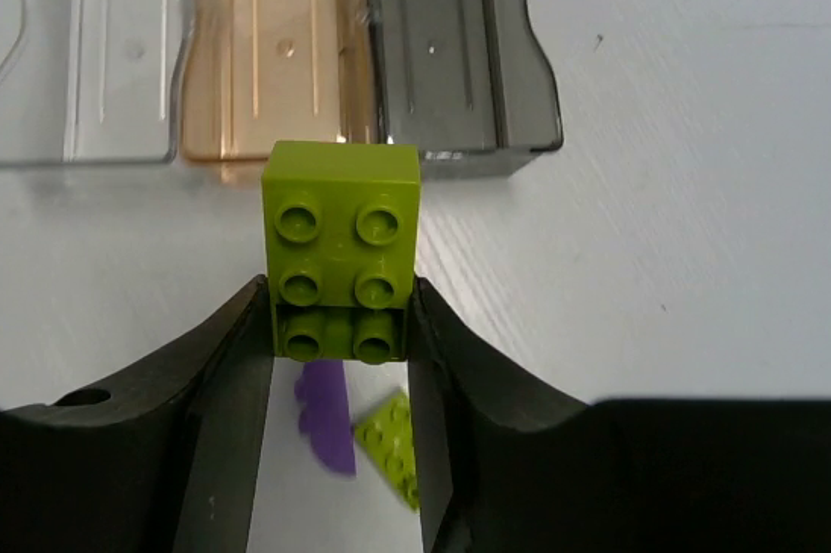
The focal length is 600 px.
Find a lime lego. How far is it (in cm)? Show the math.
Location: (343, 250)
Endpoints: (265, 250), (414, 254)
Apparent span = sqrt((414 - 265)**2 + (254 - 250)**2) = 149 px
Real span ~ 3.2 cm
Distance = focal length * real span / apparent span = 600 * 3.2 / 149 = 12.9 cm
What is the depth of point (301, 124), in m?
0.32
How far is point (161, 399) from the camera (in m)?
0.07
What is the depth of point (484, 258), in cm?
31.4
